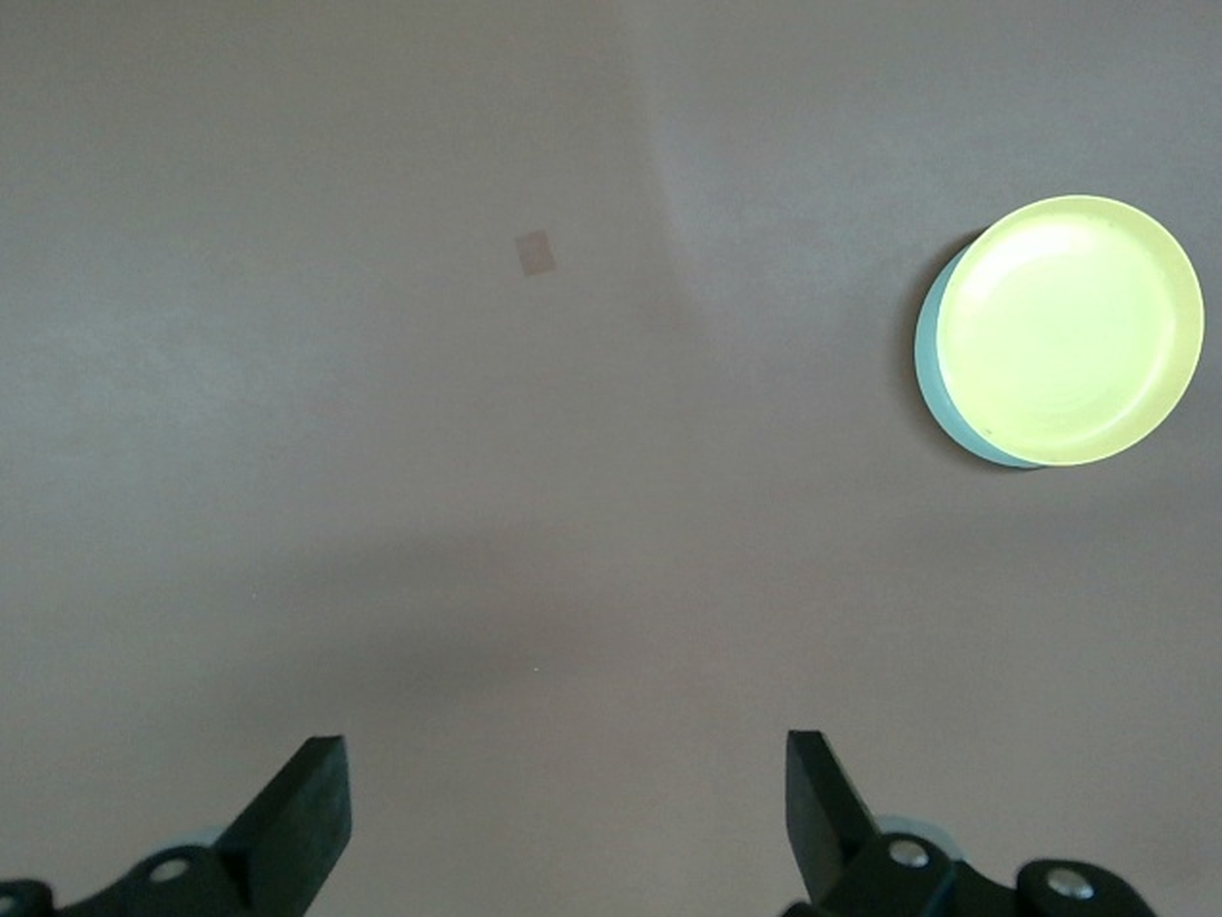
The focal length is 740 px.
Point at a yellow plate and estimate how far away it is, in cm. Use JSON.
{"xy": [1068, 329], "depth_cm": 52.2}
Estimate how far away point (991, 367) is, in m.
0.527
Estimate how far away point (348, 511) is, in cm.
56.7
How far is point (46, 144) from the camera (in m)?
0.534
